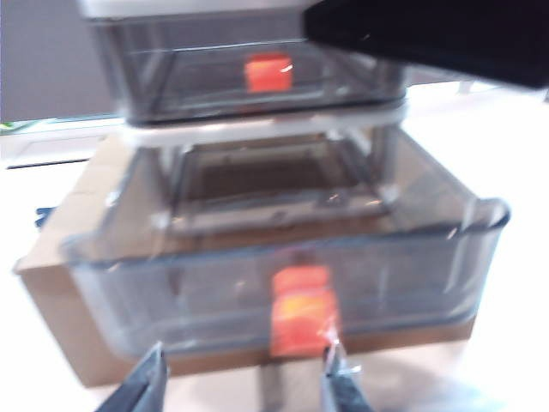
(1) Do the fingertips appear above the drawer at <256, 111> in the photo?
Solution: No
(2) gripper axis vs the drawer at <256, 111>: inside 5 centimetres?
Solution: Yes
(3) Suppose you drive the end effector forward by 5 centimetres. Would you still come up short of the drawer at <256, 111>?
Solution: Yes
